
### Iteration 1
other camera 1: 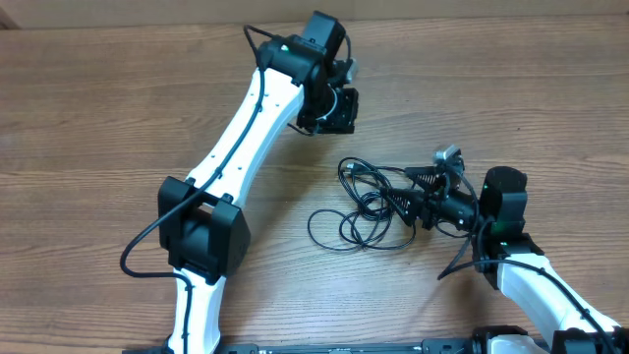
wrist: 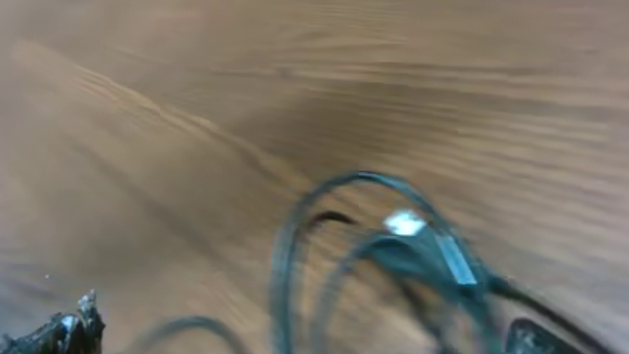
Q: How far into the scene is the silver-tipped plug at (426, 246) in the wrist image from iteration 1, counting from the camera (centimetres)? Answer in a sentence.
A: I'd say 25.0 cm.

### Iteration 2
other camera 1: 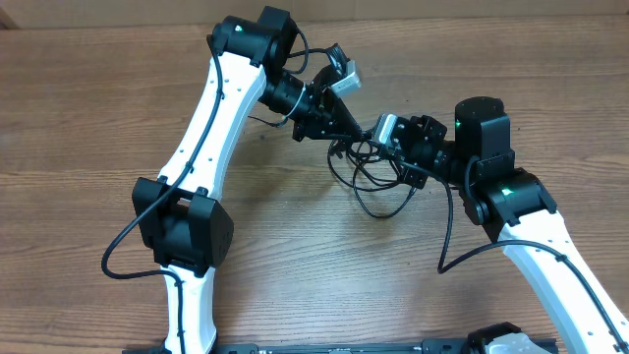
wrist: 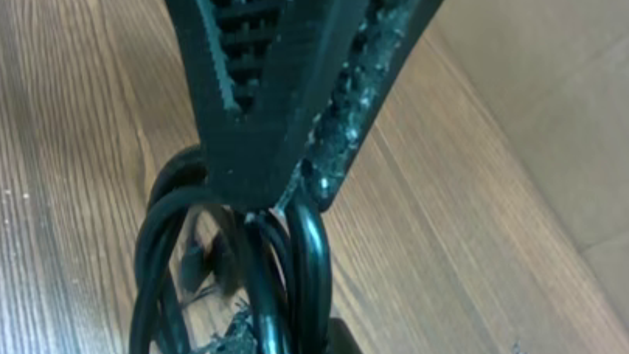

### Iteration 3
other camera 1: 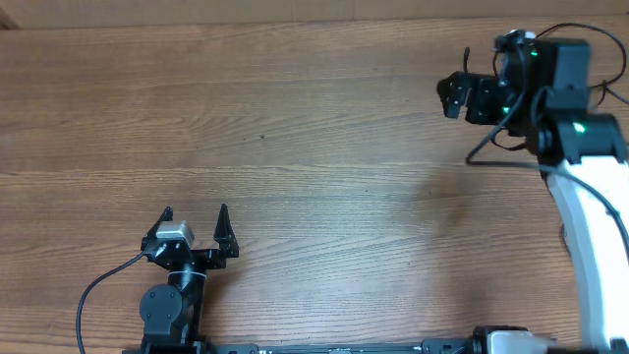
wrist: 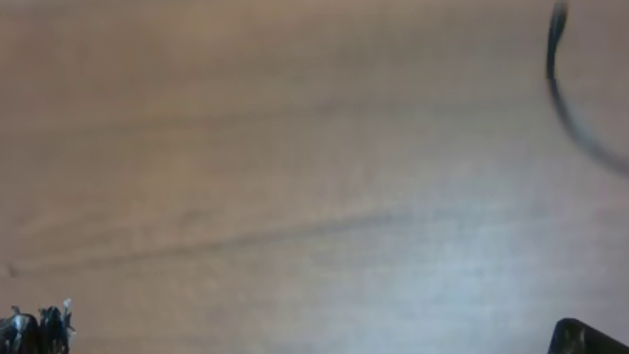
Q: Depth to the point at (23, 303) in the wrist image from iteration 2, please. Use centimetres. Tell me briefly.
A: Approximately 28.8 cm.
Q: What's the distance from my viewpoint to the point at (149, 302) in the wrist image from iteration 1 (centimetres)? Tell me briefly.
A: 30.5 cm from the camera.
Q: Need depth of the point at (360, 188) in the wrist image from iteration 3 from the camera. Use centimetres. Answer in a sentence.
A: Its depth is about 39.7 cm.
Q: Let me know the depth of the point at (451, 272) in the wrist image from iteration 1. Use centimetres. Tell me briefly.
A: Depth: 23.6 cm.
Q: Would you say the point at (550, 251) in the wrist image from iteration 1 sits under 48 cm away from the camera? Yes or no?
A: yes
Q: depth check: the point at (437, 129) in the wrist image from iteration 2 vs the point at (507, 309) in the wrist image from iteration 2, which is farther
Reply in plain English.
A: Looks like the point at (437, 129) in the wrist image from iteration 2.
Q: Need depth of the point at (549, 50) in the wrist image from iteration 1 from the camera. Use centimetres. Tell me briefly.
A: Somewhere near 30.0 cm.
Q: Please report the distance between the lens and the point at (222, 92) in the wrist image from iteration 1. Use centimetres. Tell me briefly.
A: Approximately 42.5 cm.
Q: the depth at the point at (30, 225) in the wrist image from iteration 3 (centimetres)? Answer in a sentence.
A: It's about 47.4 cm away.
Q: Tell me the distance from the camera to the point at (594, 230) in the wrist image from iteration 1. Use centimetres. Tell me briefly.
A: Maybe 22.1 cm.
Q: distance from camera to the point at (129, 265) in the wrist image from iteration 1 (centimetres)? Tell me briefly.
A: Looks like 33.2 cm.
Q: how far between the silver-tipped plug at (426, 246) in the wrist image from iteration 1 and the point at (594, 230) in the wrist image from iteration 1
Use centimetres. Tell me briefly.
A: ~7.4 cm
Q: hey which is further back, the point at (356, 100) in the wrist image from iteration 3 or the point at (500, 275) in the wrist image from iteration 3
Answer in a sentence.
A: I think the point at (356, 100) in the wrist image from iteration 3.
